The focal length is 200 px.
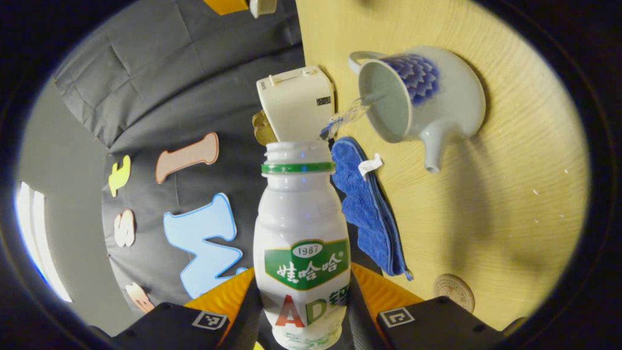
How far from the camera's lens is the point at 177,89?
0.588 metres

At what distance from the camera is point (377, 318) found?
0.062 m

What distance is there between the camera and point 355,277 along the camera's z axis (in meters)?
0.108

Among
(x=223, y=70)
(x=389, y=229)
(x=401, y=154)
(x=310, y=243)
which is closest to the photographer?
(x=310, y=243)

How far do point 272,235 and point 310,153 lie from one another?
49mm

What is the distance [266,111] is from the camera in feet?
1.266

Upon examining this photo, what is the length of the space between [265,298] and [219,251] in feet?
1.715

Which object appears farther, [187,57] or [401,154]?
[187,57]

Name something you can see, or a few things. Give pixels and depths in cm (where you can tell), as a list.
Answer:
- wooden table (503,204)
- round coaster (454,291)
- water bottle (301,246)
- white toaster (296,102): 38.4 cm
- blue cloth (365,204): 35.2 cm
- open teapot (425,99)

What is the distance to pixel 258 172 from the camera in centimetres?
57.6

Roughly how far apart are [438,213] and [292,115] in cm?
36.3

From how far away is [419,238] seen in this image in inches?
9.74

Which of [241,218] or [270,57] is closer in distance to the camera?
[241,218]

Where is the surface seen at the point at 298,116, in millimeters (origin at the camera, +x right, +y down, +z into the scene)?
(-27, -155, 426)

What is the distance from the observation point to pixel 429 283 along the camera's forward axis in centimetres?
21.8

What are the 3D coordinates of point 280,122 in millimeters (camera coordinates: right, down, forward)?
(-71, -141, 431)

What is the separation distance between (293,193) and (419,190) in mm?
202

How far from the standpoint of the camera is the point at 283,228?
0.086 metres
